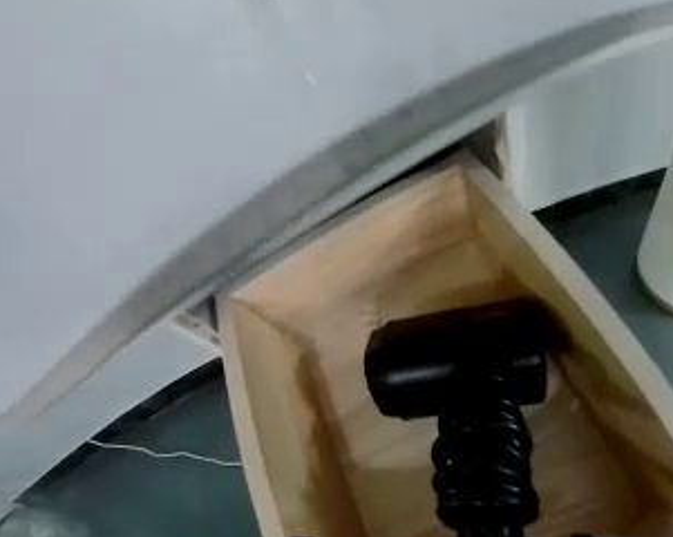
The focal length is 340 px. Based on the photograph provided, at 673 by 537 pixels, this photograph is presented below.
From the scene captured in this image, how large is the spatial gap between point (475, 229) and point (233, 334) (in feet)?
0.689

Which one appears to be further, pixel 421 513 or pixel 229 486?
pixel 229 486

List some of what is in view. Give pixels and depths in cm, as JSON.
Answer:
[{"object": "open wooden drawer", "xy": [267, 415], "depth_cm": 22.5}, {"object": "black hair dryer", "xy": [459, 365], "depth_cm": 18.0}]

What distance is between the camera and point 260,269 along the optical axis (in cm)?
27.6

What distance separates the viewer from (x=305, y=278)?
28.7 centimetres

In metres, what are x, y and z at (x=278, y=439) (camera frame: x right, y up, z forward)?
(-0.045, -0.112, 0.217)

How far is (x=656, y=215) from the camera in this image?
1.978 ft

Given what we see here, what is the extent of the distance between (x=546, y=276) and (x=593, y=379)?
0.231ft

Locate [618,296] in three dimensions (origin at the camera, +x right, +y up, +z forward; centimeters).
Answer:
(73.9, -2.9, 70.4)

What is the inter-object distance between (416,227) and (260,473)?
21.2cm

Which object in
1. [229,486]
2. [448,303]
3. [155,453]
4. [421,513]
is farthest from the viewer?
[155,453]

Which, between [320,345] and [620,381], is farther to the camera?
[320,345]

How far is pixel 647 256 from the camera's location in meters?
0.659

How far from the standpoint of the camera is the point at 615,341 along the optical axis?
12.1 cm

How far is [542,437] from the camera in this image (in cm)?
18.4

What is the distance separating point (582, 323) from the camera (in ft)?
0.470

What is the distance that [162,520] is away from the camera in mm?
983

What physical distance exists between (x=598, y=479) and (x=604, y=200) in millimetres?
1064
